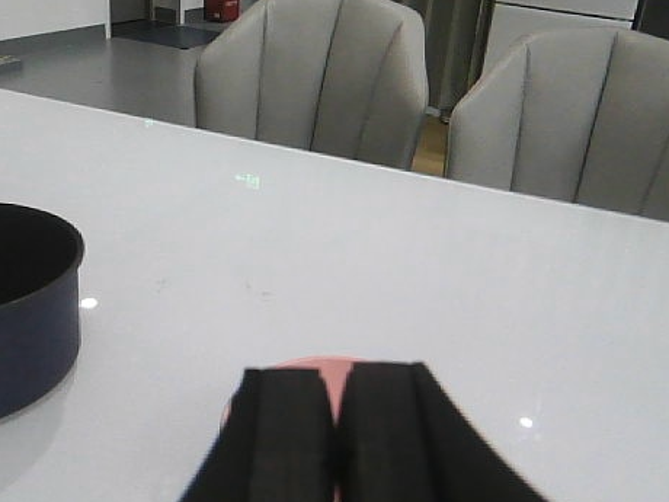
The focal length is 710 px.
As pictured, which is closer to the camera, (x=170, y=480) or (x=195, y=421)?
(x=170, y=480)

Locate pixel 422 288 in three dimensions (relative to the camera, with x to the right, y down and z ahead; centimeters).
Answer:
(8.2, 3.5, 67.3)

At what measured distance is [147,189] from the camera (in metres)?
0.823

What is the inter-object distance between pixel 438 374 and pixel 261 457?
1.566 feet

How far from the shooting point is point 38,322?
43.8 cm

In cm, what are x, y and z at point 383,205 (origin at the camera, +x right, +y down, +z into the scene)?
(5.8, -5.4, 84.9)

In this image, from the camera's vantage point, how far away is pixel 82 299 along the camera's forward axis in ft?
1.944

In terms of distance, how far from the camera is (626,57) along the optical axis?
126.8 centimetres

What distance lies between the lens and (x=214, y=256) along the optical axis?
0.686 m

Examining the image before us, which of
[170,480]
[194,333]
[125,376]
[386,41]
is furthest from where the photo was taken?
[386,41]

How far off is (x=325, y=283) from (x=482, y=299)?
0.146 meters

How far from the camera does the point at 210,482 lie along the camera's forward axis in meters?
0.084

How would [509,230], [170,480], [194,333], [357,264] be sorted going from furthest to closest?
[509,230] → [357,264] → [194,333] → [170,480]

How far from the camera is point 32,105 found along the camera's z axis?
1066 mm

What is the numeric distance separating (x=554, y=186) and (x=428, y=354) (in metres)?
0.836

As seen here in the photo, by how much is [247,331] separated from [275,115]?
0.951m

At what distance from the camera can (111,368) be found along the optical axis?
513mm

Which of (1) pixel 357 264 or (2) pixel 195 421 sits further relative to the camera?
(1) pixel 357 264

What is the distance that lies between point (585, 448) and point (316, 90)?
108.3cm

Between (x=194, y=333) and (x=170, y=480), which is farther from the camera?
(x=194, y=333)

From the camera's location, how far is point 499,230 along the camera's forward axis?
2.677 feet

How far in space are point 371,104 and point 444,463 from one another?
133.0 centimetres

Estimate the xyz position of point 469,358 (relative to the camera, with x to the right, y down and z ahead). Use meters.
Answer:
(0.107, 0.085, 0.575)
